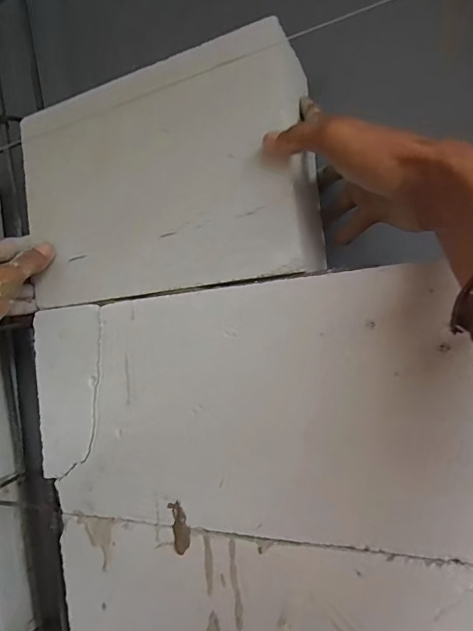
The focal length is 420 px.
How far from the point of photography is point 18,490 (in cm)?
56.8

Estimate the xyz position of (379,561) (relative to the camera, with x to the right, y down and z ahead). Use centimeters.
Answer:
(10.2, 17.6, 30.1)

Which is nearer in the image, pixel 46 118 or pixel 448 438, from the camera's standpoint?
pixel 448 438

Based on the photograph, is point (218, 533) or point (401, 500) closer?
point (401, 500)

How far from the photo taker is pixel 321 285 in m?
0.311

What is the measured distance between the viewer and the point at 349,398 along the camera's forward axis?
11.98 inches

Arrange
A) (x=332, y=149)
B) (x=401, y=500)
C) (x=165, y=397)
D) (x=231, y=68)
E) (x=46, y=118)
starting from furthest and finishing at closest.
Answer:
(x=46, y=118) > (x=165, y=397) > (x=231, y=68) > (x=401, y=500) > (x=332, y=149)

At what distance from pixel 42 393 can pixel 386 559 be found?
1.134 ft

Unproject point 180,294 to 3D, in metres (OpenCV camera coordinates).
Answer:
(-0.048, -0.018, 0.365)

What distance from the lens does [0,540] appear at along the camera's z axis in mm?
563

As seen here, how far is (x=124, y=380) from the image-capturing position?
38.9 cm

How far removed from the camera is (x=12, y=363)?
0.571 m

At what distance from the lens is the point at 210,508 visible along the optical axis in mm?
357

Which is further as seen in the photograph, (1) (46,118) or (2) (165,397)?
(1) (46,118)

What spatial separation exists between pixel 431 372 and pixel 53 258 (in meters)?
0.353

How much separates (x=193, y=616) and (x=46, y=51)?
660mm

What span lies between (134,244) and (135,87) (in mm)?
137

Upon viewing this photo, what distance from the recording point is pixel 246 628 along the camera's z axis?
0.344 m

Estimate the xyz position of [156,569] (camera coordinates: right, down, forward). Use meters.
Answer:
(-0.071, 0.226, 0.375)

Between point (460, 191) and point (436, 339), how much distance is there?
0.102 metres

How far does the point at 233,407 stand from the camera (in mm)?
345

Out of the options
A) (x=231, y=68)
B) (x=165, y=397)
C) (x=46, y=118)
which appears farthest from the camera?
(x=46, y=118)

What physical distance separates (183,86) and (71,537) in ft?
1.413
